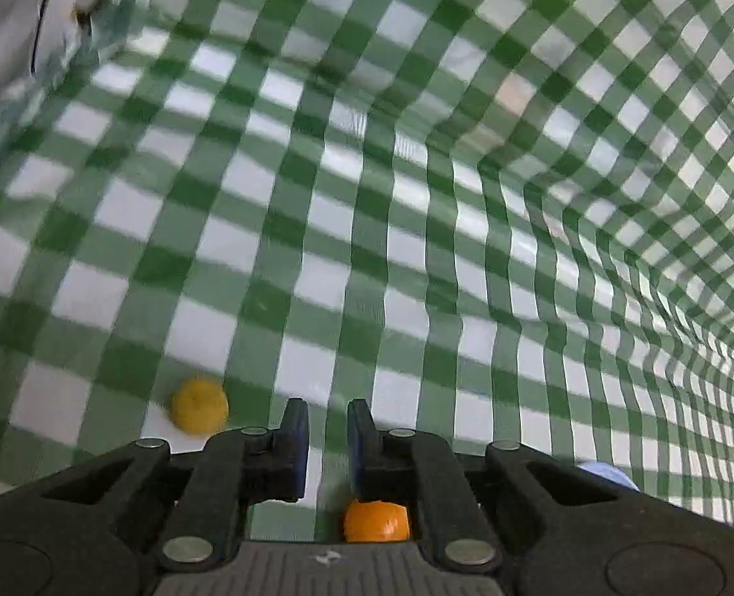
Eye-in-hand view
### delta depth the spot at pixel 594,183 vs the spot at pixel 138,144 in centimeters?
20.3

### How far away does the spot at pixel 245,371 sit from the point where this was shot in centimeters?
24.3

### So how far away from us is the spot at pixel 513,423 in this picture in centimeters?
32.7

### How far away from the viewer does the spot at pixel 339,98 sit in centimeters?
39.5

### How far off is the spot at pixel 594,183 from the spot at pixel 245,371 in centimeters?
41.9

